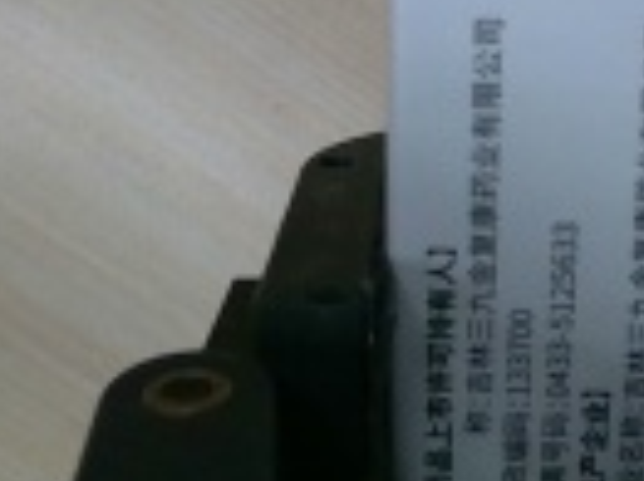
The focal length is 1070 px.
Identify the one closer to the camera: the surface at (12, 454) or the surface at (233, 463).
the surface at (233, 463)
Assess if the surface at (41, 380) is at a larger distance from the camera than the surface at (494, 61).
yep
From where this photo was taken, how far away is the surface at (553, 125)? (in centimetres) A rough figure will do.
7 centimeters
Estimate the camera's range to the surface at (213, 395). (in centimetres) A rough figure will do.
7 centimeters
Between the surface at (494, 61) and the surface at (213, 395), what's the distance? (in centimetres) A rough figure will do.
3 centimeters
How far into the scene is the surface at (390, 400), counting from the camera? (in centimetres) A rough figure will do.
8 centimeters
